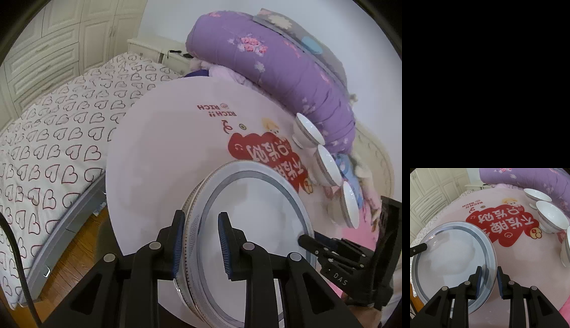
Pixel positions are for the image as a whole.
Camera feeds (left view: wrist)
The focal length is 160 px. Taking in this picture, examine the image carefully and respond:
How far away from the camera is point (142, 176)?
195 millimetres

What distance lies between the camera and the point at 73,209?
500mm

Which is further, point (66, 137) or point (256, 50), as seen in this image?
point (66, 137)

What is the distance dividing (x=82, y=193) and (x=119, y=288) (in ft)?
2.166

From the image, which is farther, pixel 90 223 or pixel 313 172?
pixel 90 223

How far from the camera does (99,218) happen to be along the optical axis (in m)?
0.760

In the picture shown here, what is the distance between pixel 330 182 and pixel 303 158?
0.105 metres

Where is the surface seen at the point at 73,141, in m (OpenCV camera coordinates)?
(-0.605, -0.173, 0.591)

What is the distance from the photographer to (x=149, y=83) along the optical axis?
3.102 ft

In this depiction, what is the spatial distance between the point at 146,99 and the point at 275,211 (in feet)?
0.892

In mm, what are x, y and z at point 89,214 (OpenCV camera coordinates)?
(-548, 186, 659)

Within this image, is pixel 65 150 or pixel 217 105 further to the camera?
pixel 65 150

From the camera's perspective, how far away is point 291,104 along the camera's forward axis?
0.591m

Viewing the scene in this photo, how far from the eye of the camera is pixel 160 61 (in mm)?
1076

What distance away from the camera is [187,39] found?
21.47 inches

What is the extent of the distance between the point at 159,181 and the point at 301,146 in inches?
15.36

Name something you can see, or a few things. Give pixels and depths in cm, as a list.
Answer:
- small white bedside cabinet (156, 49): 95.9 cm
- rolled purple floral quilt (276, 66): 47.4 cm
- wooden plank floor (75, 257): 60.4 cm

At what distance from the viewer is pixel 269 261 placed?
0.062 metres
